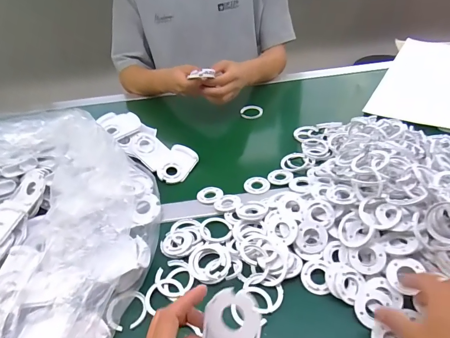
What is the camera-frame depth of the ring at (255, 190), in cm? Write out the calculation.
Edges: (243, 186), (270, 185)
Physical span across the line of sight ≈ 4.7 cm
Apparent span = sqrt((270 - 243)^2 + (186 - 185)^2) = 27 px
Focal length ≈ 330 px
Distance = focal length * physical span / apparent span = 330 * 4.7 / 27 = 57.4 cm
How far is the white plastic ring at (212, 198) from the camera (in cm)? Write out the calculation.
Edges: (196, 194), (223, 194)
Physical span across the line of sight ≈ 4.6 cm
Apparent span = 223 - 196 = 27 px
Distance = focal length * physical span / apparent span = 330 * 4.6 / 27 = 56.2 cm
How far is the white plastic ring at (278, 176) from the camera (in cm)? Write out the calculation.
Edges: (267, 177), (293, 177)
Physical span across the line of sight ≈ 4.6 cm
Apparent span = 293 - 267 = 26 px
Distance = focal length * physical span / apparent span = 330 * 4.6 / 26 = 58.4 cm
